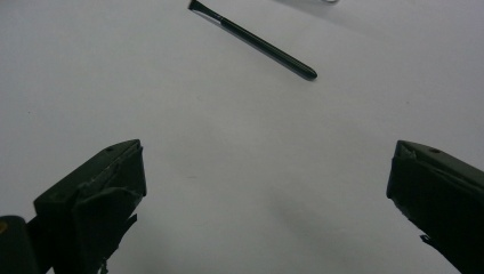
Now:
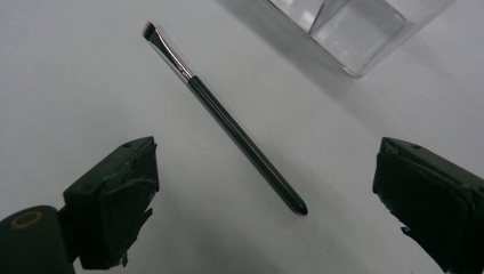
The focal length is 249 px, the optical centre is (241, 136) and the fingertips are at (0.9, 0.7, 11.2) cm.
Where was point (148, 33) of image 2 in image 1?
[192, 4]
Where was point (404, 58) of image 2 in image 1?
out of view
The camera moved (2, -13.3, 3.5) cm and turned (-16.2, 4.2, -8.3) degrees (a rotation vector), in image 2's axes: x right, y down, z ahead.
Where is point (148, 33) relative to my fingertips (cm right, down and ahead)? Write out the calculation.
Match in image 1: (192, 4)
Lens distortion: small
Without the rotation = (192, 4) rotated by (16.2, -4.2, 8.3) degrees = (189, -118)
Shift in y = -118 - 33 = -151 px
Pixels from centre = -118 - 136 = -254 px
Depth = (focal length · move down - pixels from centre · move ahead) / shift = (249 · (-13.3) - (-254) · 3.5) / (-151) = (-3311.7 - (-889)) / (-151) = -2422.7 / (-151) = 16.0 cm
Right of the camera = (x - centre x) · depth / focal length = (148 - 241) · 16.0 / 249 = -6.0 cm
Down from the camera = (y - centre y) · depth / focal length = (33 - 136) · 16.0 / 249 = -6.6 cm
Offset = (right, down, depth) - fingertips = (-6.0, -6.6, 16.0) - (0.9, 0.7, 11.2) = (-6.9, -7.3, 4.8) cm
Between the fingers? no
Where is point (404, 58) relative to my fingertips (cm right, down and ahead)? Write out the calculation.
Match in image 1: out of view, so can't triangulate
Depth by eye ≈ 16.1 cm
Right of the camera ≈ 10.7 cm
Down from the camera ≈ -5.1 cm
Offset = (right, down, depth) - fingertips = (10.7, -5.1, 16.1) - (0.9, 0.7, 11.2) = (9.8, -5.8, 4.9) cm
Between the fingers? no
